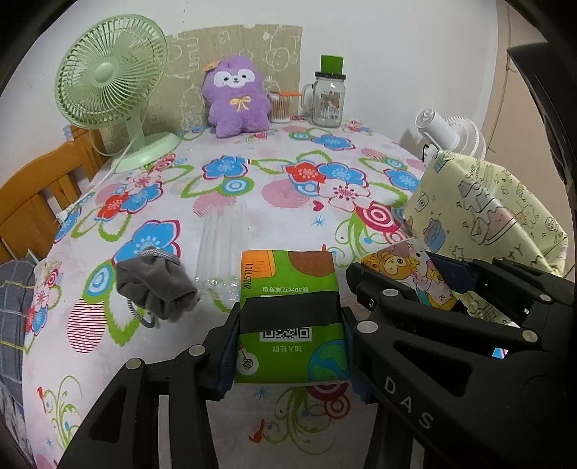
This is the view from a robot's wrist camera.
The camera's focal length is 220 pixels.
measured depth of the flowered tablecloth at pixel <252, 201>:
25cm
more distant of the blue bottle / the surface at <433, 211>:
no blue bottle visible
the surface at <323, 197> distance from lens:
26cm
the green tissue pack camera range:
10cm
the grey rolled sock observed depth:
13cm
